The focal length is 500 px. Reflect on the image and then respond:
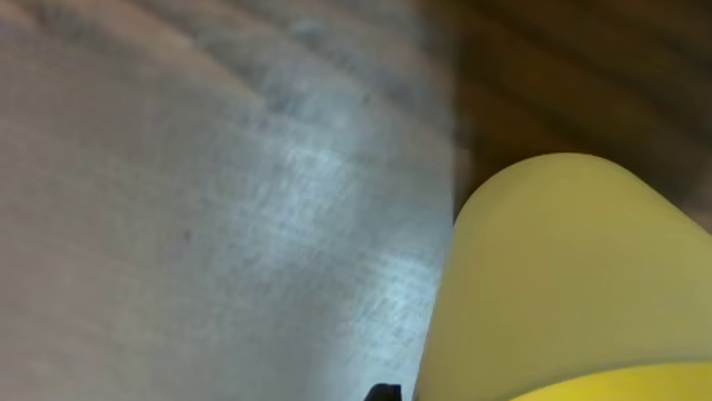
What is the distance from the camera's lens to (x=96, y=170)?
0.157m

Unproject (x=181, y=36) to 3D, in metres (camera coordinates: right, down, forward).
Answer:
(-0.045, -0.042, 0.135)

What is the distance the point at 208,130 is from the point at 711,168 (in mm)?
138

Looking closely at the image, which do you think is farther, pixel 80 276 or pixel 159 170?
pixel 80 276

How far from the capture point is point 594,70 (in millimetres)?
121

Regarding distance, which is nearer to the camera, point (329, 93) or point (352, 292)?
point (329, 93)

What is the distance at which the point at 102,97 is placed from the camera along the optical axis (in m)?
0.146

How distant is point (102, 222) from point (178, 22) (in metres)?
0.070

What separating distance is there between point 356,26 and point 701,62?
0.085 meters

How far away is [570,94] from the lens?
125mm

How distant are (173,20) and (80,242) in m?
0.082

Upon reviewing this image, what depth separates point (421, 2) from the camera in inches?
4.78

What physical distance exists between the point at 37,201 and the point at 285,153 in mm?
84

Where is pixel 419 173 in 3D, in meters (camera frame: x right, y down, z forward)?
(0.018, -0.007, 0.141)

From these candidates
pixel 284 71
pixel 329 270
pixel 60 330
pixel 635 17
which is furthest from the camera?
pixel 60 330

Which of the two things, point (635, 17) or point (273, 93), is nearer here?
point (635, 17)

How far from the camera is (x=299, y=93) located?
0.136 m

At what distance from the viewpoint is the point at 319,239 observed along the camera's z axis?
0.156 metres

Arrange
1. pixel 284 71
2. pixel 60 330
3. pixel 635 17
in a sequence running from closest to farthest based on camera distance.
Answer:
pixel 635 17 → pixel 284 71 → pixel 60 330

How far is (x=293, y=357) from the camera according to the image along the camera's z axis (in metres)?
0.180

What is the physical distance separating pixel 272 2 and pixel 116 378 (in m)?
0.156

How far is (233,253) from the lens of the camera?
6.42 inches

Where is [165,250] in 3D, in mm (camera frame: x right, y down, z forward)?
(-61, 16, 166)
